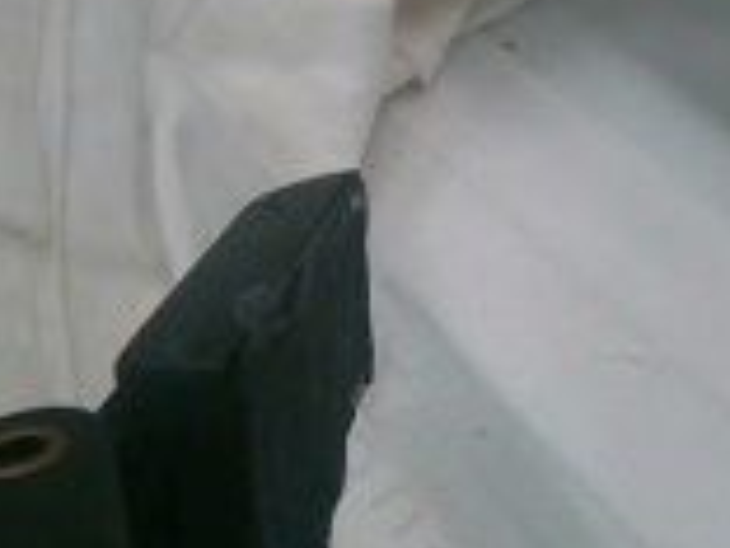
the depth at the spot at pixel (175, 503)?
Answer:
approx. 76 millimetres
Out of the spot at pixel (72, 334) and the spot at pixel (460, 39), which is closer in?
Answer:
the spot at pixel (72, 334)
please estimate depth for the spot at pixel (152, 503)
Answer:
approx. 77 millimetres
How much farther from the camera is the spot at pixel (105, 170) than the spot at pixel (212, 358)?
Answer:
approx. 134 millimetres
